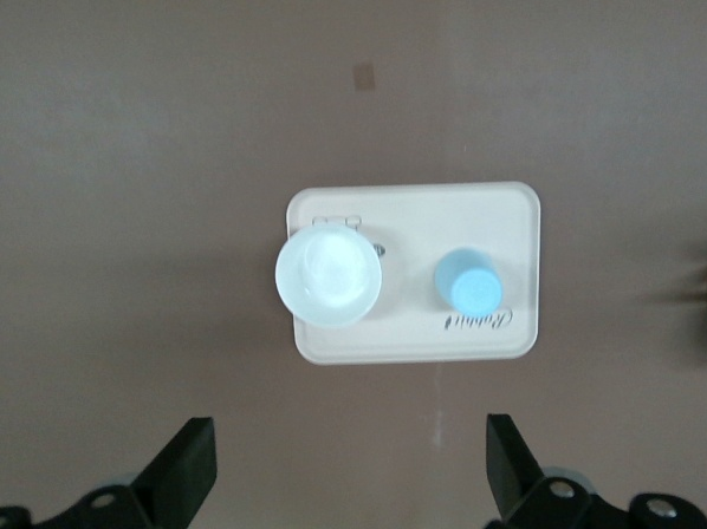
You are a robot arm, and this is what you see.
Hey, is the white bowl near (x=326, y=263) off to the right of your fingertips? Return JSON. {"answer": false}
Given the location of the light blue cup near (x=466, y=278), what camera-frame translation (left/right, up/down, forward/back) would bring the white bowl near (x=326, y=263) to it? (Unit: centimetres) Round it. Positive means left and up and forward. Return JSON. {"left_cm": -15, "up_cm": -1, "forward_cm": -8}
